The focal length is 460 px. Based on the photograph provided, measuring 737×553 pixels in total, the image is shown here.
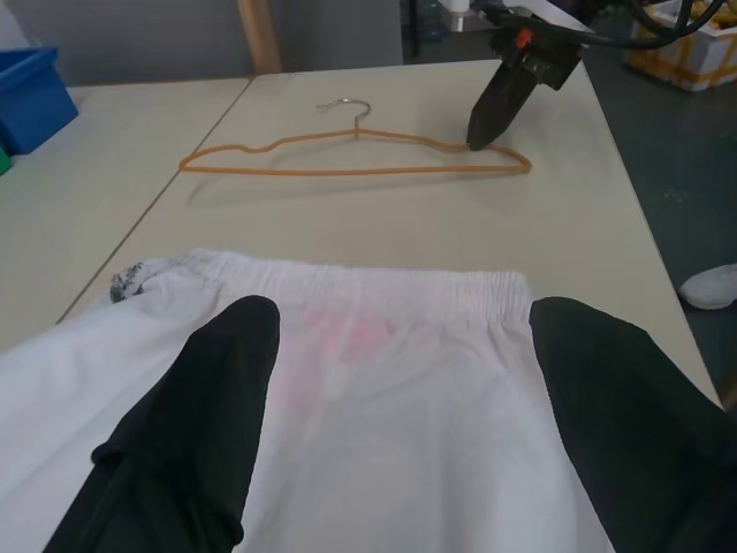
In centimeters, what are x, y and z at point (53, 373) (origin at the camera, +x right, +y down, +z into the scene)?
(-15.9, 4.7, 22.8)

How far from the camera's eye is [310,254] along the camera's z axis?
311 mm

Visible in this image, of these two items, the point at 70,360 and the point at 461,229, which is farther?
the point at 461,229

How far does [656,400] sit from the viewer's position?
6.4 cm

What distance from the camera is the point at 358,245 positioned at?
31.1 cm

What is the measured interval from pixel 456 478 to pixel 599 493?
0.386ft

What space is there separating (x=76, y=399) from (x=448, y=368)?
7.21 inches

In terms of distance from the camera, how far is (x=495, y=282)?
0.268 meters

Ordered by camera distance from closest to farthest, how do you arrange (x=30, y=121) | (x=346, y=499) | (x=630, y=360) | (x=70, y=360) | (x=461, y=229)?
1. (x=630, y=360)
2. (x=346, y=499)
3. (x=70, y=360)
4. (x=461, y=229)
5. (x=30, y=121)

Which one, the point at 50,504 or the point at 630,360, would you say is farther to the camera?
the point at 50,504

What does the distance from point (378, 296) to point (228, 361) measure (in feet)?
0.649

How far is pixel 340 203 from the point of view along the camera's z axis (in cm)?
35.1

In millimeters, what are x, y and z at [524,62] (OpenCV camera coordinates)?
(106, -147, 304)

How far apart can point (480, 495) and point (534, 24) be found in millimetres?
271

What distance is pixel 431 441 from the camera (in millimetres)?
196

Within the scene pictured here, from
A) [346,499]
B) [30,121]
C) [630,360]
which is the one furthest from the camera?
[30,121]

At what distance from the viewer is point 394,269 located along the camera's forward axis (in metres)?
0.288

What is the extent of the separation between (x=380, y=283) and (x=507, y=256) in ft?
0.269

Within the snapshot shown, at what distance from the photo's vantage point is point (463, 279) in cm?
27.3

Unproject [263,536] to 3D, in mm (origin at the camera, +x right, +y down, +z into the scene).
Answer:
(-39, 96, 169)

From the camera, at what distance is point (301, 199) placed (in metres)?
0.362
